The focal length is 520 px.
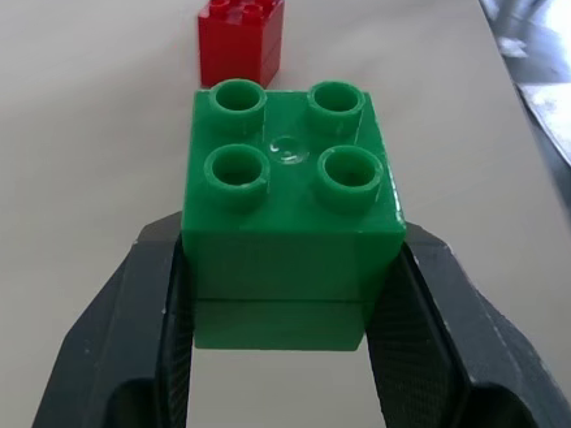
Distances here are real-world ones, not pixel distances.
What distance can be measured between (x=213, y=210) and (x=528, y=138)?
17.5cm

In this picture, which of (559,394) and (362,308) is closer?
(559,394)

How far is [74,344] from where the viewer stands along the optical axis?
6.1cm

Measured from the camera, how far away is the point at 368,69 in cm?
23.8

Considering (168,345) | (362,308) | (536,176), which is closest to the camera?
(168,345)

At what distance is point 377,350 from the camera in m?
0.085

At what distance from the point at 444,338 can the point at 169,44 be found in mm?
224

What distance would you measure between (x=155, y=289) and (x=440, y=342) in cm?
3.6

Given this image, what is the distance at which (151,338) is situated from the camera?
6.0cm

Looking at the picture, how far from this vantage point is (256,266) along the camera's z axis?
78 millimetres

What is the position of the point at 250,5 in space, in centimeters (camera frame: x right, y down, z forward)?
(-1.5, -8.7, 21.0)

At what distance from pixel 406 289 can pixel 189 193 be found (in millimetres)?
34

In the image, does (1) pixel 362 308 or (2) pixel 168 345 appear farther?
(1) pixel 362 308

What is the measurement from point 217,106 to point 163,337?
1.53 inches

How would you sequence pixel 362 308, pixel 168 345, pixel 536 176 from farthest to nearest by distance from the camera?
pixel 536 176 > pixel 362 308 > pixel 168 345

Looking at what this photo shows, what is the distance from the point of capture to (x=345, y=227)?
0.073 metres

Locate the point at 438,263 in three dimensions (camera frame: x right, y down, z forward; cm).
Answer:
(2.1, 0.7, 7.5)

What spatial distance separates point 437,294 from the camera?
6.9cm

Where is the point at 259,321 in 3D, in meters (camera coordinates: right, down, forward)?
(-0.005, 0.019, 0.089)

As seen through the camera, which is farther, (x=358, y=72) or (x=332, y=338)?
(x=358, y=72)

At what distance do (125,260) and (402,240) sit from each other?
4.0cm

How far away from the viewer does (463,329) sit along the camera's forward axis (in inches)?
2.52

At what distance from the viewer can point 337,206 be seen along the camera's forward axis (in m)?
0.072
